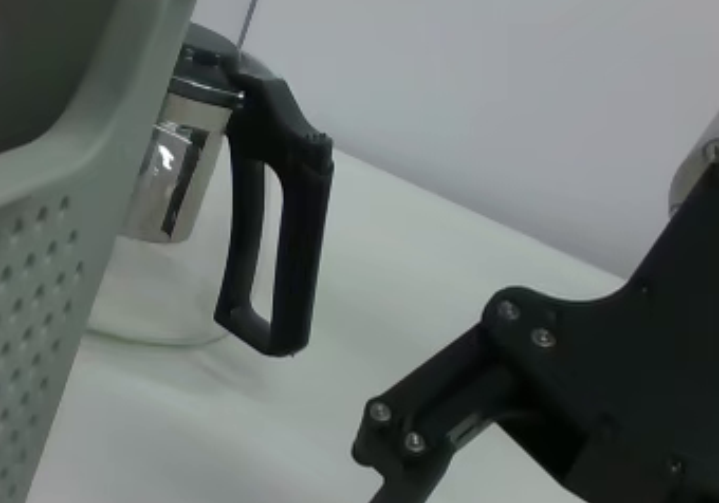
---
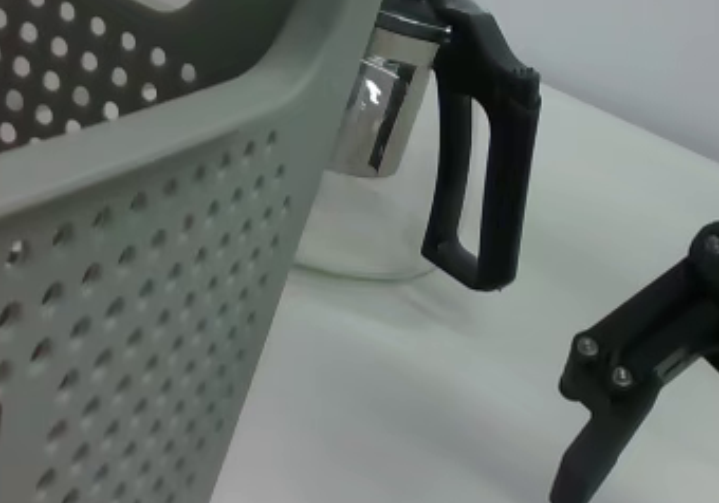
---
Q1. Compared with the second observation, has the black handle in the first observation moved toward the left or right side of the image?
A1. left

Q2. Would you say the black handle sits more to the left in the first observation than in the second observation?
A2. yes

